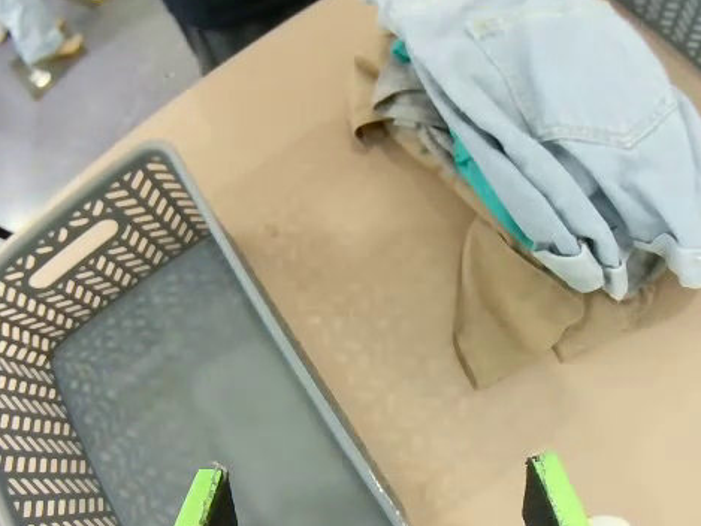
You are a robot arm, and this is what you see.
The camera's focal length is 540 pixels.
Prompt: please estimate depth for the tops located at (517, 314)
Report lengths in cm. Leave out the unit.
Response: 37.3

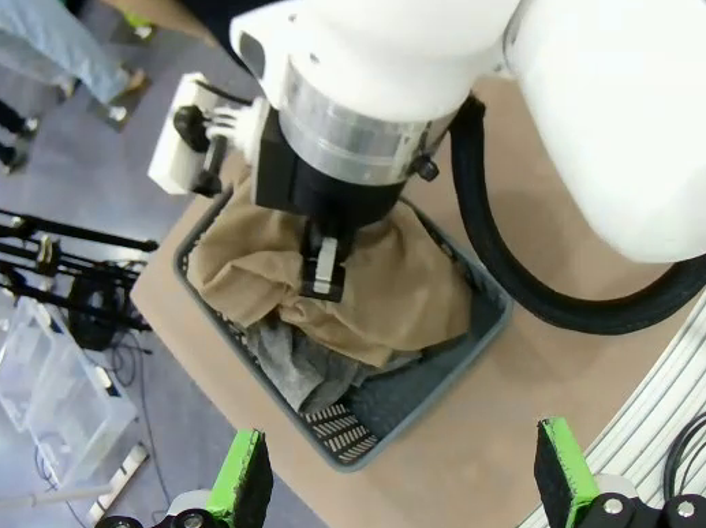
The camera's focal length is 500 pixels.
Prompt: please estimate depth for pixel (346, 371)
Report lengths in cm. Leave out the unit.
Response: 48.3

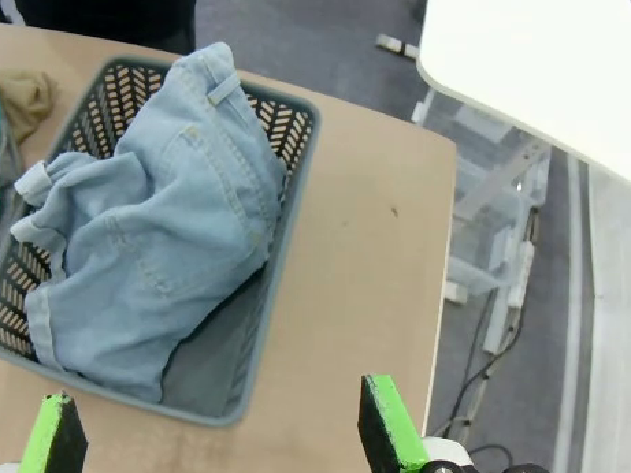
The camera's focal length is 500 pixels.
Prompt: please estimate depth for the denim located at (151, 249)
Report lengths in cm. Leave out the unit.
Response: 37.7

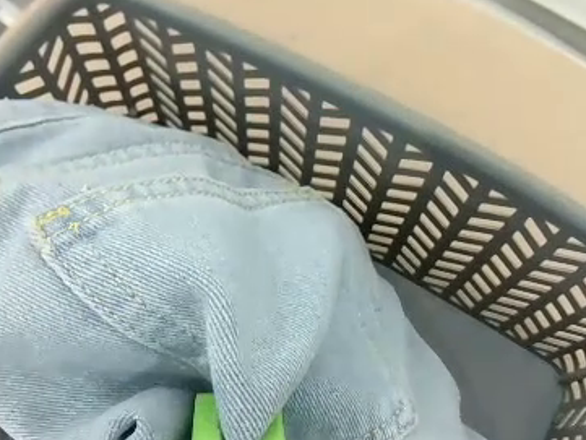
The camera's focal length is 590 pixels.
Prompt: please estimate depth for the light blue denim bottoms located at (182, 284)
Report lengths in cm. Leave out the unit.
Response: 13.2

